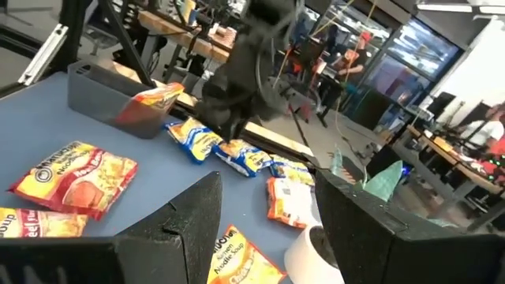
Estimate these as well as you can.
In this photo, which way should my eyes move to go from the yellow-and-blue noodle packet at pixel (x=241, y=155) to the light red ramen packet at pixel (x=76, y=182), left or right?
left
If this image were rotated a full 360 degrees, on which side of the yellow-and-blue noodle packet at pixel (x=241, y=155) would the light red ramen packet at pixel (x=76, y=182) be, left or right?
left
